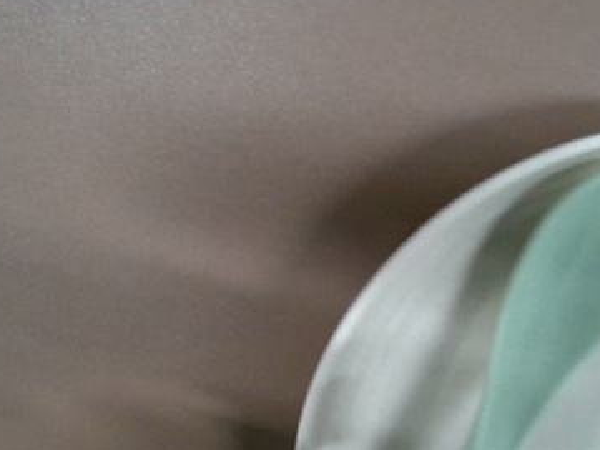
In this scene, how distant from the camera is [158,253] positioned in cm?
18.5

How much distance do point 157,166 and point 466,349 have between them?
0.342ft

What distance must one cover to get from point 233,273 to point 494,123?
85 millimetres

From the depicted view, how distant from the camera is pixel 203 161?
18.0 cm

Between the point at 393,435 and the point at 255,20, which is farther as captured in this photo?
the point at 393,435

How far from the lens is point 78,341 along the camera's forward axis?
0.190 m

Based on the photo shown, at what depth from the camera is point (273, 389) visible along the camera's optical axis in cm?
19.4

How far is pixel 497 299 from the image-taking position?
0.616 feet

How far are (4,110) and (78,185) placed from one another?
0.088ft

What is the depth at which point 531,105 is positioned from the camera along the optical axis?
17.8cm

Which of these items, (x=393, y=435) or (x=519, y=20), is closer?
(x=519, y=20)

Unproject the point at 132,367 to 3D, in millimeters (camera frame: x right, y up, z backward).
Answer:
(-50, -43, -192)

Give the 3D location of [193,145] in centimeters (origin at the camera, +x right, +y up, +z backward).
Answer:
(-2.9, 2.1, -18.0)

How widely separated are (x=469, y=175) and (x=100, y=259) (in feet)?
0.353

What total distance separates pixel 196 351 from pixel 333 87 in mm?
86

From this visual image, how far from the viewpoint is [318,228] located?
184 mm

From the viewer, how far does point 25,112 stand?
0.178 m

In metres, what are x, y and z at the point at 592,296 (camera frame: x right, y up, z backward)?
(0.078, -0.019, -0.168)

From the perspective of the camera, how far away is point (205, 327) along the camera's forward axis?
190 millimetres

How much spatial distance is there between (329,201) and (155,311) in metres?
0.060
